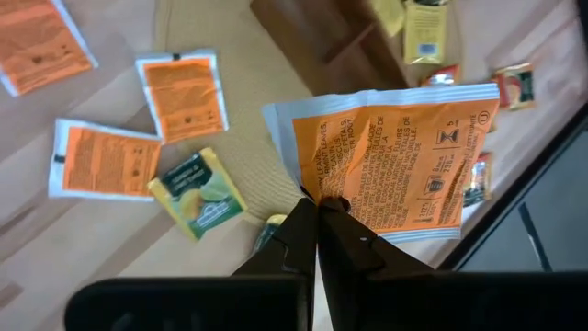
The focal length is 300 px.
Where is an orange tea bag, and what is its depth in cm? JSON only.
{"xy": [180, 78], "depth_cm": 26.0}
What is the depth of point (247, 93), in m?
0.290
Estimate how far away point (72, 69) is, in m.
0.233
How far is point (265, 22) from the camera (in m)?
0.277
